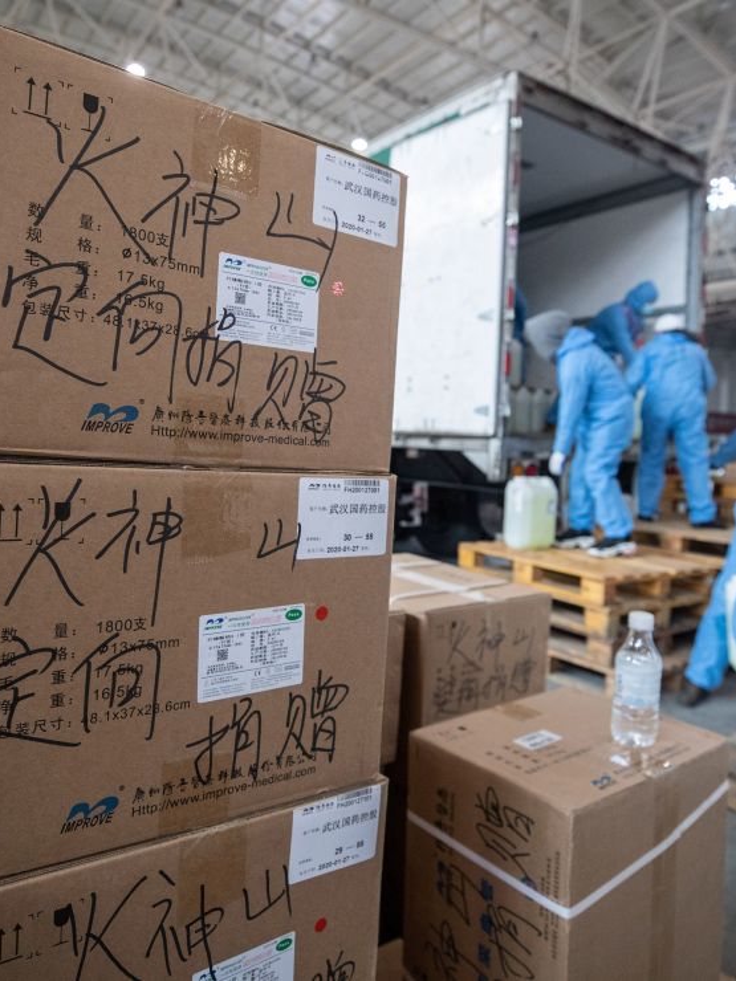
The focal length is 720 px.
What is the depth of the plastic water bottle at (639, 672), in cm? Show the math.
Edge pixels: (641, 610), (633, 751)
Actual size ≈ 31.7 cm
Size in the image = sqrt((641 - 633)^2 + (751 - 610)^2) = 141 px
Distance = focal length * actual size / size in the image = 720 * 31.7 / 141 = 161.9 cm
